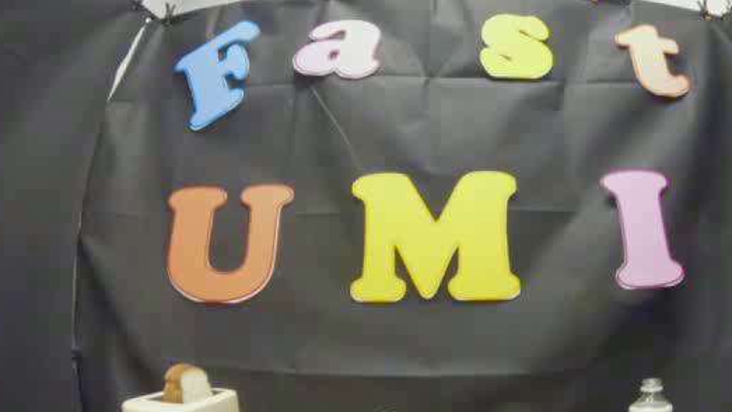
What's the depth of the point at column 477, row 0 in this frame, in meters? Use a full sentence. The point at column 477, row 0 is at a depth of 1.170 m.
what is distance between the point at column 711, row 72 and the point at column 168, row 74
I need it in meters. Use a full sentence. The vector from the point at column 711, row 72 to the point at column 168, row 74 has a length of 1.542 m.
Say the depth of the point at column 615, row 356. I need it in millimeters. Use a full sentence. The camera is separated from the point at column 615, row 356 by 781 mm.
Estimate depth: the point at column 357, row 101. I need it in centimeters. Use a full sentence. The point at column 357, row 101 lies at roughly 108.8 cm from the camera.
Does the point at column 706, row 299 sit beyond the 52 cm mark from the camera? yes
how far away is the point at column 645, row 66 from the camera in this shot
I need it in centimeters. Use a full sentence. Along the camera's viewing axis, the point at column 645, row 66 is 101.0 cm out.
